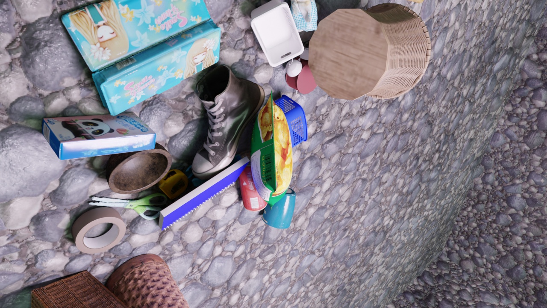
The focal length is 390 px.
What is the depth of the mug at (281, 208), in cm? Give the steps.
Opposite edges: (288, 188), (287, 228)
True size ≈ 11.4 cm
Size in the image = √((288 − 287)² + (228 − 188)²) = 40 px
Distance from the camera = focal length × true size ÷ size in the image = 390 × 11.4 ÷ 40 = 111.2 cm
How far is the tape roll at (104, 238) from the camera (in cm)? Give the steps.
Opposite edges: (71, 230), (125, 230)
True size ≈ 10.6 cm
Size in the image = 125 − 71 = 54 px
Distance from the camera = focal length × true size ÷ size in the image = 390 × 10.6 ÷ 54 = 76.6 cm
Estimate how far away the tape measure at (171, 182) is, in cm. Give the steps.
Opposite edges: (184, 173), (164, 193)
True size ≈ 6.2 cm
Size in the image = √((184 − 164)² + (193 − 173)²) = 28 px
Distance from the camera = focal length × true size ÷ size in the image = 390 × 6.2 ÷ 28 = 86.4 cm
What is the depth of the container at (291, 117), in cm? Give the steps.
Opposite edges: (284, 94), (302, 141)
True size ≈ 12.3 cm
Size in the image = √((302 − 284)² + (141 − 94)²) = 50 px
Distance from the camera = focal length × true size ÷ size in the image = 390 × 12.3 ÷ 50 = 95.9 cm
